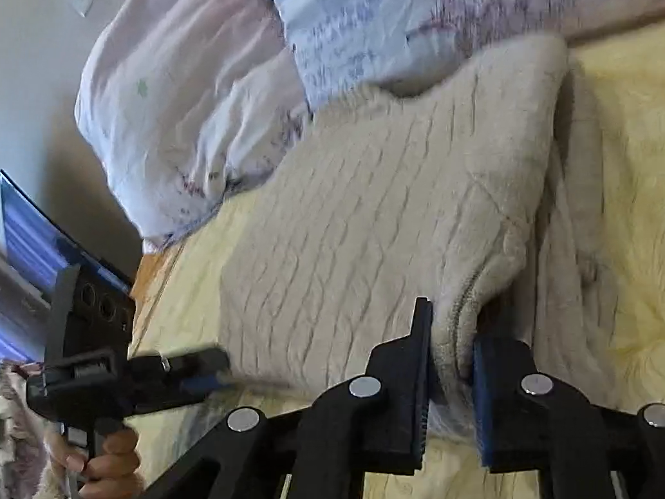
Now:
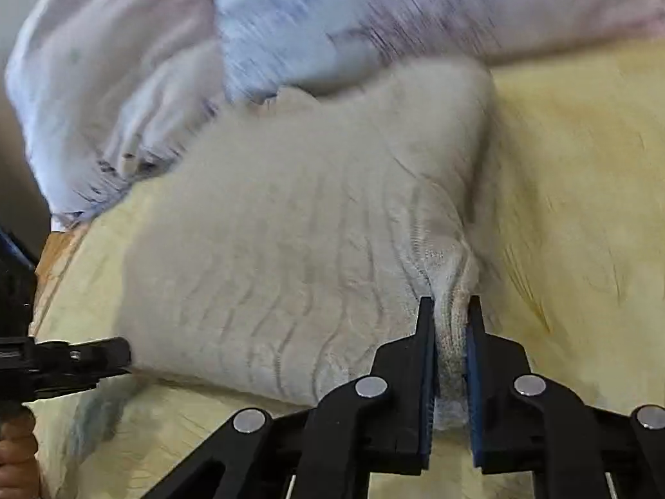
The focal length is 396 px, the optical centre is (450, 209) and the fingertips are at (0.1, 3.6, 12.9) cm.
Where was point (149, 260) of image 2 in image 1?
[240, 277]
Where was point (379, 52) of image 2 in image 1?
[458, 43]
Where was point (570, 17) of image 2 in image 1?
out of view
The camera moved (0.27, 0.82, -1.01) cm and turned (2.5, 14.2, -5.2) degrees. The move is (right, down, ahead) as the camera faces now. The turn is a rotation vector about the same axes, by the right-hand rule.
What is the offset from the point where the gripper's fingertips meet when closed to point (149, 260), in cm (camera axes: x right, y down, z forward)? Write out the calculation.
Match in image 1: (240, 277)
Lens distortion: too large to triangulate
Depth ≈ 18.4 cm
Right of the camera ≈ -17.9 cm
Down from the camera ≈ 3.0 cm
Offset = (right, down, depth) - fingertips = (-17.9, 3.0, 18.4) - (0.1, 3.6, 12.9) = (-18.0, -0.6, 5.5) cm
Is that point where the fingertips would close? no
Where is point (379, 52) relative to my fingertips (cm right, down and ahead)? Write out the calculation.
Match in image 1: (458, 43)
Lens distortion: small
Corrected for the turn = (458, 43) rotated by (-2.5, -14.2, 5.2) degrees = (374, 57)
Shift in x = 374 - 379 = -5 px, too small to triangulate
Depth ≈ 29.2 cm
Right of the camera ≈ -5.6 cm
Down from the camera ≈ -12.4 cm
Offset = (right, down, depth) - fingertips = (-5.6, -12.4, 29.2) - (0.1, 3.6, 12.9) = (-5.7, -16.0, 16.3) cm
Is that point where the fingertips would close? no
